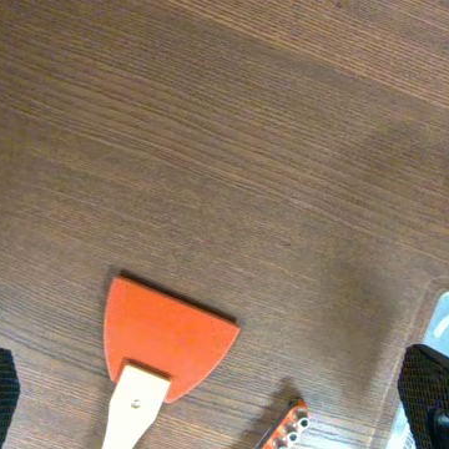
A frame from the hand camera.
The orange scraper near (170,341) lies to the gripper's left.
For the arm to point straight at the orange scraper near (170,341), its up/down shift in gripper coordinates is 13.1cm down.
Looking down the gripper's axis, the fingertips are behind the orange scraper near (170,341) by 15.5cm.
